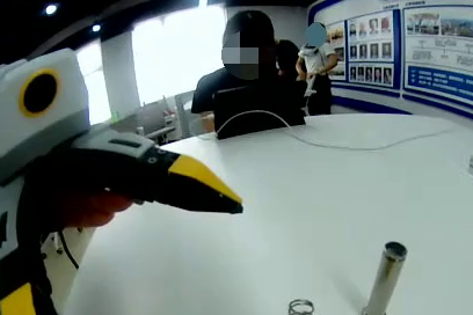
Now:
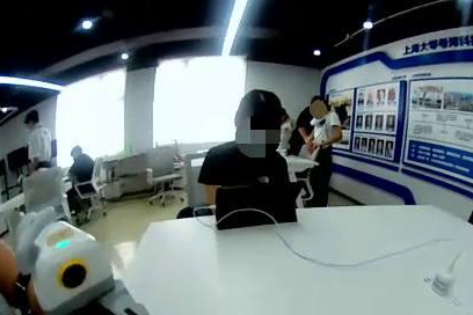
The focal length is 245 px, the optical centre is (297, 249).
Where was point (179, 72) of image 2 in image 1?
[156, 31]
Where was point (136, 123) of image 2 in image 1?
[119, 88]
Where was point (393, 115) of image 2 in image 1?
[389, 42]
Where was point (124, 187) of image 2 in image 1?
hidden
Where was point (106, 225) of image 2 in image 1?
hidden
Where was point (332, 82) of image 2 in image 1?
[319, 17]
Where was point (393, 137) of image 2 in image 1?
[391, 64]
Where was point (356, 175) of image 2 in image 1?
[355, 104]
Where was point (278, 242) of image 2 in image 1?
[289, 139]
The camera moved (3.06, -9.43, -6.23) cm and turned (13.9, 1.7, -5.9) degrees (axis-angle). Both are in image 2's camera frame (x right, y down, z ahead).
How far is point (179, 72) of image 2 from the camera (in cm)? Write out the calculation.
Same point in image 1: (156, 31)
Lens distortion: too large to triangulate
Estimated depth ≈ 319.3 cm
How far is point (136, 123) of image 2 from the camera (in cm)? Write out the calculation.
Same point in image 1: (119, 88)
Lens distortion: too large to triangulate
Estimated depth ≈ 329.8 cm
